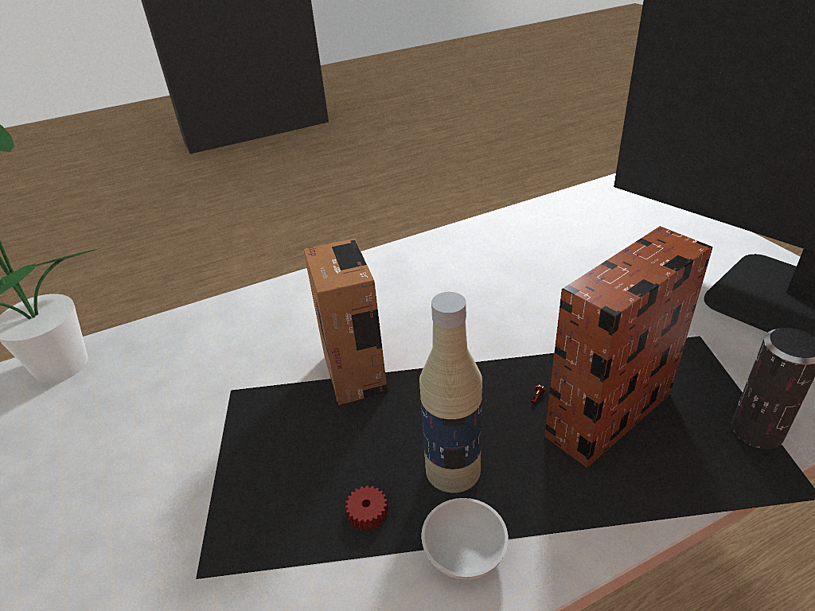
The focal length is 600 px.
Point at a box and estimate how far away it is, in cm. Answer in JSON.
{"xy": [621, 340], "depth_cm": 55.6}
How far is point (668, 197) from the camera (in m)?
0.905
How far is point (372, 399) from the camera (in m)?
0.751
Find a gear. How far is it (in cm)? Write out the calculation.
Pixel: (366, 507)
Endpoints: (363, 487), (370, 528)
Span in pixels = √((370 − 363)² + (528 − 487)²) = 42 px
Physical span ≈ 4.1 cm
Distance = focal length × physical span ÷ span in pixels = 600 × 4.1 ÷ 42 = 58.6 cm
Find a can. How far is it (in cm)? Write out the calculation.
Pixel: (775, 388)
Endpoints: (754, 446), (800, 330)
Span in pixels = √((800 − 754)² + (446 − 330)²) = 125 px
Physical span ≈ 13.7 cm
Distance = focal length × physical span ÷ span in pixels = 600 × 13.7 ÷ 125 = 65.8 cm
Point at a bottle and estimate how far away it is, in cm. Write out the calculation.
Pixel: (451, 400)
Endpoints: (420, 392), (481, 392)
Span in pixels = 481 − 420 = 61 px
Physical span ≈ 5.7 cm
Distance = focal length × physical span ÷ span in pixels = 600 × 5.7 ÷ 61 = 56.1 cm
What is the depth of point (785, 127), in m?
0.747
